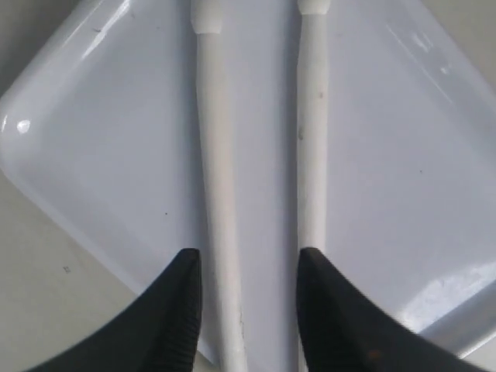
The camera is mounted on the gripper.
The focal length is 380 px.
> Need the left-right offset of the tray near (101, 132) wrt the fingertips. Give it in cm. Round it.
7 centimeters left
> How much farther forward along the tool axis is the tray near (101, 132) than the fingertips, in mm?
around 89 millimeters
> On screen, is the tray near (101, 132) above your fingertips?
yes
